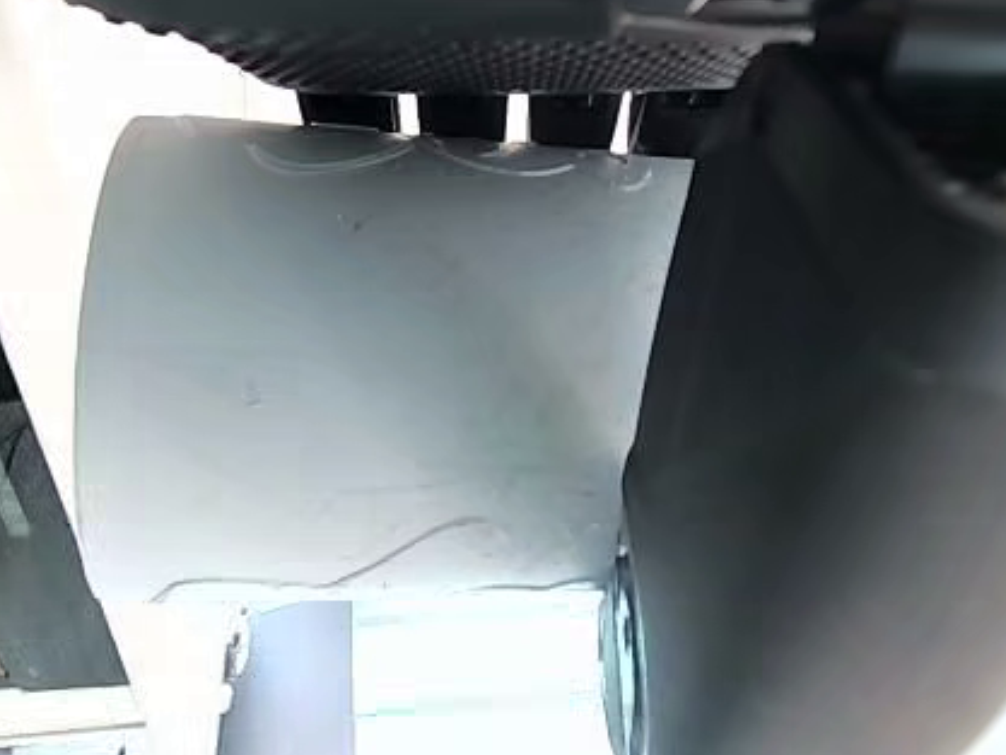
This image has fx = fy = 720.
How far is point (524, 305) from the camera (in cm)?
8.3
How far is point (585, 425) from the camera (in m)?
0.082
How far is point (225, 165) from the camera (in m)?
0.088
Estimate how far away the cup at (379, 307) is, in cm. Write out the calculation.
Actual span ~ 5.4 cm
Edge pixels: (360, 588), (392, 138)
Span in the image = sqrt((392 - 360)**2 + (588 - 138)**2) = 451 px
Depth = focal length * actual span / span in the image = 720 * 5.4 / 451 = 8.6 cm
